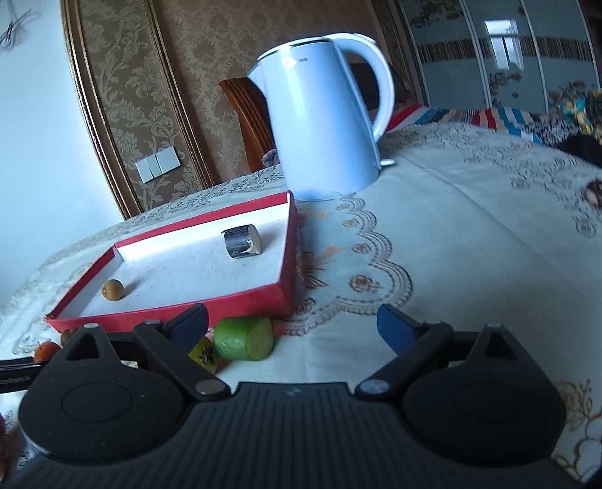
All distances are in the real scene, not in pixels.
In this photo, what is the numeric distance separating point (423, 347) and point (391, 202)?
27.7cm

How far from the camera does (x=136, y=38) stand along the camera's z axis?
808 millimetres

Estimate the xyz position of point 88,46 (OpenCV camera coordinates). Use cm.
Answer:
(-79.6, -74.9, 67.4)

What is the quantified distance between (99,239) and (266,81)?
1.993 ft

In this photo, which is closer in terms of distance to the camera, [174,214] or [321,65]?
[321,65]

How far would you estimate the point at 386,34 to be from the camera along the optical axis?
2.108 metres

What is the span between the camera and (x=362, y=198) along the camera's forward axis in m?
0.357

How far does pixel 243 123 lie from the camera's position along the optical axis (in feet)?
3.939

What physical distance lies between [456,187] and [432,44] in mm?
3477

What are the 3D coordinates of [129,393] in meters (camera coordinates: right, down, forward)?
(-0.036, 0.035, 0.048)

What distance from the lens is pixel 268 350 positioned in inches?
6.98

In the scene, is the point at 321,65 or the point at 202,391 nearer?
the point at 202,391

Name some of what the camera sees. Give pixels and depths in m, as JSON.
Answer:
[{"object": "tray", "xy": [169, 276], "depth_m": 0.322}, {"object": "green cut fruit", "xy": [245, 337], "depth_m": 0.164}]

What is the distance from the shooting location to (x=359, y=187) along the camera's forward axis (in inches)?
15.38

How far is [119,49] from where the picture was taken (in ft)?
2.539

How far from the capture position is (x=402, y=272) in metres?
0.212

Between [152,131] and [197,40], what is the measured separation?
533 mm

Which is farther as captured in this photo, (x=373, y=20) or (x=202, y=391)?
(x=373, y=20)
